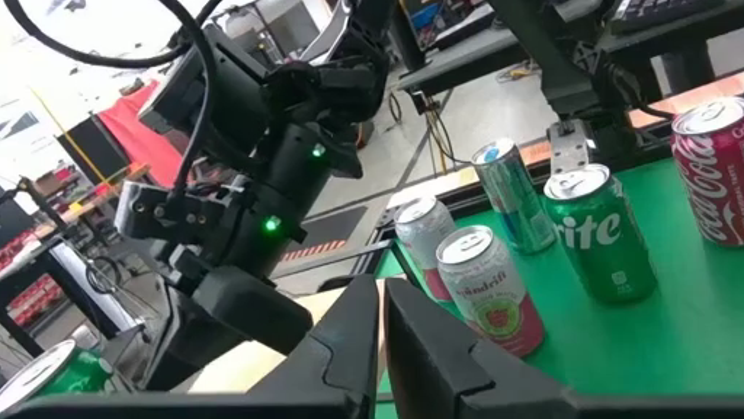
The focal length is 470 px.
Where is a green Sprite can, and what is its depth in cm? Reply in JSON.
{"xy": [589, 202], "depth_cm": 39.6}
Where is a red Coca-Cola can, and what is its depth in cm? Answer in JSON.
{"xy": [721, 143], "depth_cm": 37.5}
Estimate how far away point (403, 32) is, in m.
1.081
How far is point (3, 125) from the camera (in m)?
4.652
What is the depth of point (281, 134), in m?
0.316
